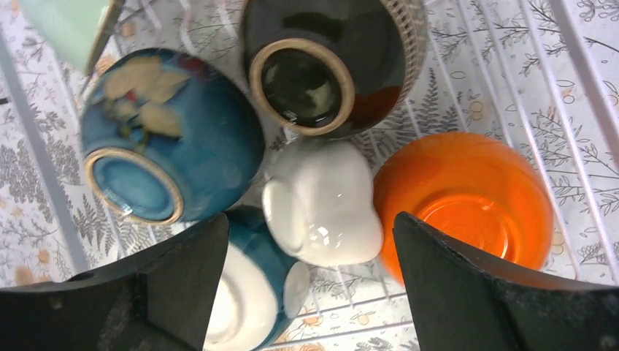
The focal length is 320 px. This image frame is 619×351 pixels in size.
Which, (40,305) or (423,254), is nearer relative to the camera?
(40,305)

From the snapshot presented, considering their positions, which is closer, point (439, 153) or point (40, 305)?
point (40, 305)

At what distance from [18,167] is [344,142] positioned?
1.428 feet

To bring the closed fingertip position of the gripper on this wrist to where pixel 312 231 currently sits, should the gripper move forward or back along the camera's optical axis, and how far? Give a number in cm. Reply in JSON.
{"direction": "forward", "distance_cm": 4.6}

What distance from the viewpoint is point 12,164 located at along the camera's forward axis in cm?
39.4

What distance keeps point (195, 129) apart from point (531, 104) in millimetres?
224

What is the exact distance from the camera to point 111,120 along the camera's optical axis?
171 millimetres

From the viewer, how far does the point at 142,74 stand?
0.18 m

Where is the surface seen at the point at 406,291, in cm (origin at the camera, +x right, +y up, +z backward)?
(3.8, -4.6, -12.8)

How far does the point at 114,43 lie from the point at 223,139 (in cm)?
23.1

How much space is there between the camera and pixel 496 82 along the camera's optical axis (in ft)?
0.73

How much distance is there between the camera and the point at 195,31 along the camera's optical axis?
29.2 centimetres

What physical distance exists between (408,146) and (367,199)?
0.155ft

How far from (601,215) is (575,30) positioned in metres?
0.12

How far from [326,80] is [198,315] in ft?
0.37

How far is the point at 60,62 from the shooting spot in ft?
1.14

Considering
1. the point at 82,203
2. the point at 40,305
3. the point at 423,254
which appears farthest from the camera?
the point at 82,203

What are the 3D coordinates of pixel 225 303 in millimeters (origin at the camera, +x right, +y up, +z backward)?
(-57, -82, -208)

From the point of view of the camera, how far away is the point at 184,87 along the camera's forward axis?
0.592 feet

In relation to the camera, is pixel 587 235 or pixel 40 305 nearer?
pixel 40 305

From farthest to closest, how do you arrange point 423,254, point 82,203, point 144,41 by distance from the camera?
point 82,203, point 144,41, point 423,254

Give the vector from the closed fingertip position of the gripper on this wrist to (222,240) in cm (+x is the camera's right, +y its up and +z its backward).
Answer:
(-3.9, -0.9, 1.1)

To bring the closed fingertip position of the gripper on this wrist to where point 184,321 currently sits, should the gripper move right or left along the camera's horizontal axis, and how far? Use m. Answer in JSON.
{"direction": "left", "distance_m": 0.039}

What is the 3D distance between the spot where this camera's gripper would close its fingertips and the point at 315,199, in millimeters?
40

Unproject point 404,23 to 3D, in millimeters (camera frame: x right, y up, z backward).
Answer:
(43, 74, -149)

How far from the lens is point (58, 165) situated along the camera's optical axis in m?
0.37

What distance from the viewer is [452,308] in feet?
0.29
